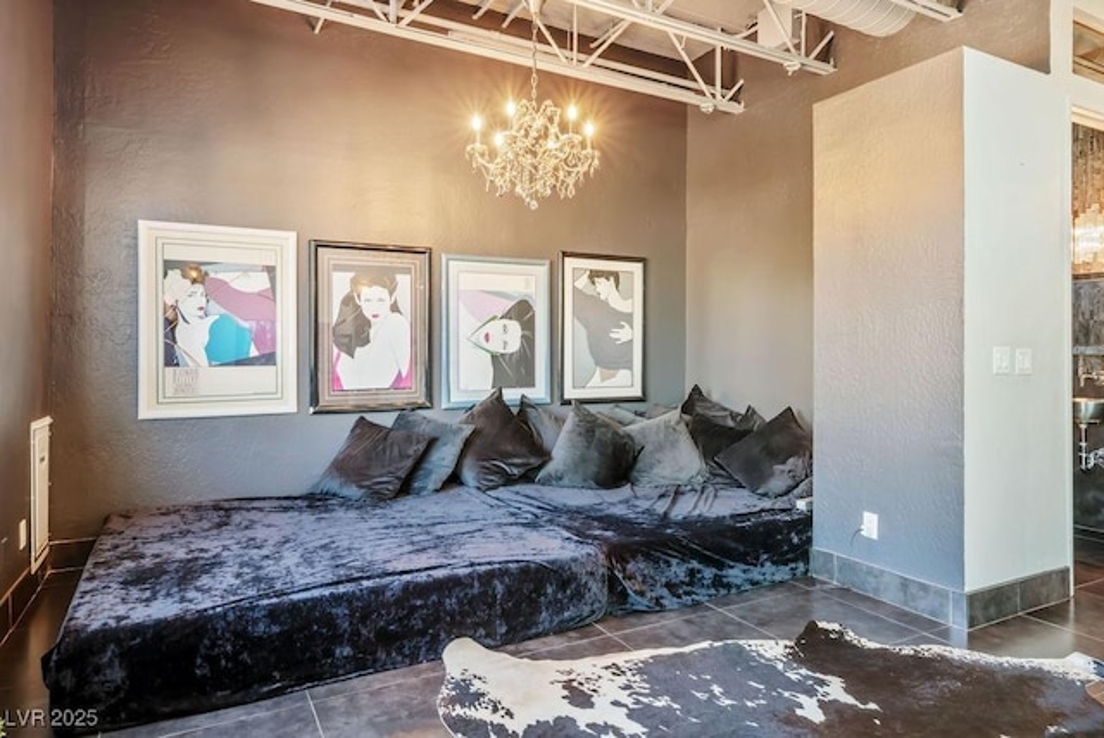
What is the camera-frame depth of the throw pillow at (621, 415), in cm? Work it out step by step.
Edges: (598, 410), (644, 419)
Physical size across the view: about 36.8 cm
Size in pixels = sqrt((644 - 598)^2 + (419 - 410)^2) = 47 px
Focal length: about 670 px
Distance = focal length * physical size / size in pixels = 670 * 36.8 / 47 = 524.6 cm
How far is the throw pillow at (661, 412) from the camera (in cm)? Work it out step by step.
Edges: (645, 415), (679, 406)
Physical size across the view: about 28.1 cm
Size in pixels = sqrt((679 - 645)^2 + (415 - 406)^2) = 35 px
Distance = focal length * physical size / size in pixels = 670 * 28.1 / 35 = 537.9 cm
